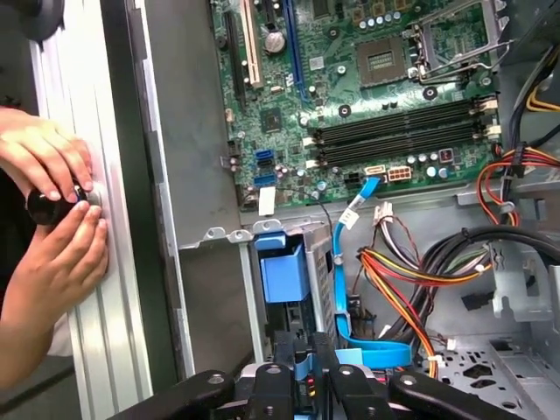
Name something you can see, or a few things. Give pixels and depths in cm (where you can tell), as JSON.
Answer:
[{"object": "small black knob", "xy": [44, 205], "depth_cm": 38.9}, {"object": "disk", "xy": [283, 276], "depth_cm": 19.9}, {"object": "blue cable", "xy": [340, 283]}]

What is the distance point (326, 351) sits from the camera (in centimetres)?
13.1

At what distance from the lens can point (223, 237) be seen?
0.21 meters

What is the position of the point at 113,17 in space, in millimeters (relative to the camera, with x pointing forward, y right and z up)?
(206, -101, 119)

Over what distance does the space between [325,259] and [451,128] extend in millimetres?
162

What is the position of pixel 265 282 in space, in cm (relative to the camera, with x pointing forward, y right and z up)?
(20.1, -0.8, -3.9)

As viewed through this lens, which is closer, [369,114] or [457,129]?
[457,129]

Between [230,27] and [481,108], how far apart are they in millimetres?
248

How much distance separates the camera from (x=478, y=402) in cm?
9.1

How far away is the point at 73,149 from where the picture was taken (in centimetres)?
41.1

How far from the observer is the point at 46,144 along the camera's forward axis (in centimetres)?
38.9

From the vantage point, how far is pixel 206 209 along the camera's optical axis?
300 mm

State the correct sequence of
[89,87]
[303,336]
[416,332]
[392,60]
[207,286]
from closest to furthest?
[303,336]
[416,332]
[207,286]
[392,60]
[89,87]

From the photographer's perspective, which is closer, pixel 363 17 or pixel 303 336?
pixel 303 336

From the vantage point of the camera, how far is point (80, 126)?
0.44 meters

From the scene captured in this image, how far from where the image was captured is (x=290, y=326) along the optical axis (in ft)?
0.67

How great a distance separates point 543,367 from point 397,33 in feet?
0.98

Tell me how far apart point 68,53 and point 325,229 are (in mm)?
409
